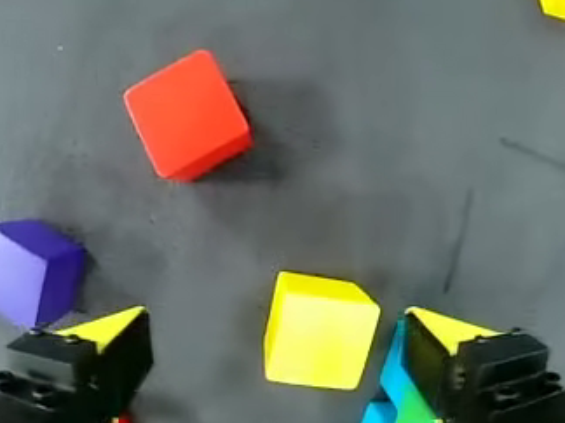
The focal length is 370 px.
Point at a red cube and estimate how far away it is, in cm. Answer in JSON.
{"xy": [192, 126], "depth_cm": 10.2}
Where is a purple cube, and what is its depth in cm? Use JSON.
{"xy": [28, 275], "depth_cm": 9.6}
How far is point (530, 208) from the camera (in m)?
0.141
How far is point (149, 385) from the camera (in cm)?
12.7
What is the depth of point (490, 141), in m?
0.140
